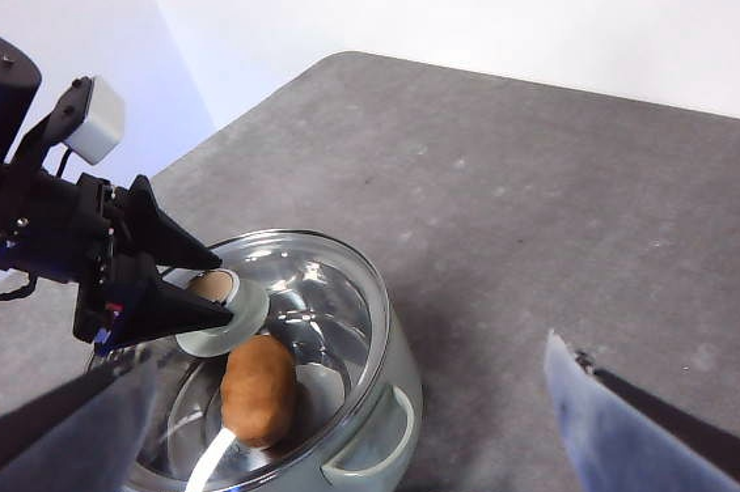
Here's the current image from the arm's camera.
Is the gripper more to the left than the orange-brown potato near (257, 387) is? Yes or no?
No.

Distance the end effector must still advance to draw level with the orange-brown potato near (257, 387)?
26.5 centimeters.

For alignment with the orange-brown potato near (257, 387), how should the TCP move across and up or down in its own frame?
Left by 7.3 centimeters / down by 19.1 centimeters.

